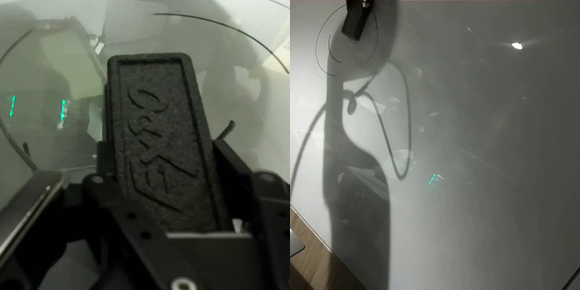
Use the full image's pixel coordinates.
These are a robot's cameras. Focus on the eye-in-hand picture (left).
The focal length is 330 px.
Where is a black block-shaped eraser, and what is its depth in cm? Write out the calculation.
Position in the image: (155, 132)
Edges: (113, 157), (209, 134)
Apparent span = √((209 − 113)² + (157 − 134)²) = 99 px
True span ≈ 4.7 cm
Distance = focal length × true span ÷ apparent span = 330 × 4.7 ÷ 99 = 15.7 cm
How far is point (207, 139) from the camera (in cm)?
15.4
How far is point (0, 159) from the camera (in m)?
0.208
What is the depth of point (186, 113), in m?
0.165
